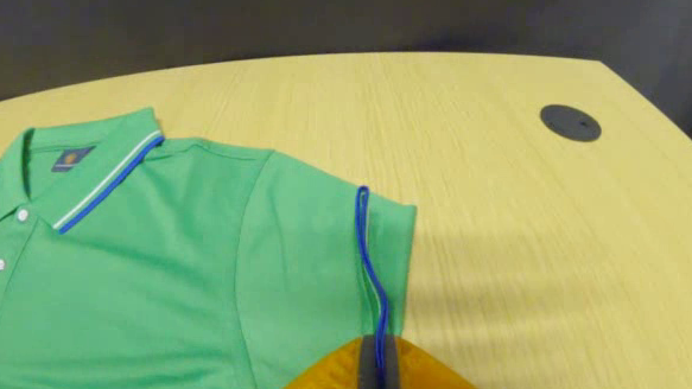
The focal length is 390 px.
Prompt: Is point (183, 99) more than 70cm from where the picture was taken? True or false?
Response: False.

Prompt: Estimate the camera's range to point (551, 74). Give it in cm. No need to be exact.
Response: It's 34cm away.

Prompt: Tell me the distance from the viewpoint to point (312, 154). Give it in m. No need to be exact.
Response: 0.24m, roughly.

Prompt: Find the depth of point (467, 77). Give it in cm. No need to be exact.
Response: That's 33cm.

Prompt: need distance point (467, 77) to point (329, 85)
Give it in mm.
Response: Roughly 129mm in a straight line.

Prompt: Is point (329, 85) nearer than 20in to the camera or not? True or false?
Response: True.

